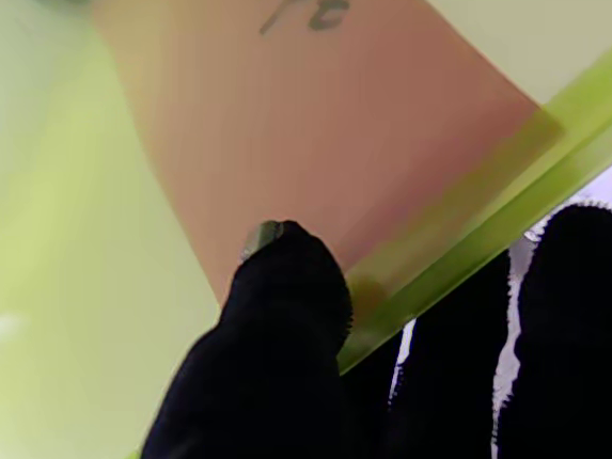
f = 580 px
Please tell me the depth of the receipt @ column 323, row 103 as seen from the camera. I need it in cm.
It's roughly 16.1cm from the lens.
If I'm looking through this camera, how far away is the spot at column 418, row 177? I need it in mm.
Around 139mm.
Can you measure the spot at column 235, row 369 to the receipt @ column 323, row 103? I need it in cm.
10.1cm or so.
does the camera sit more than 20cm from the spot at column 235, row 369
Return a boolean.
false
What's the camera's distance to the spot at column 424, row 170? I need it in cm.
Around 13.9cm.
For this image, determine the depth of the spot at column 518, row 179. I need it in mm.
I'd estimate 109mm.
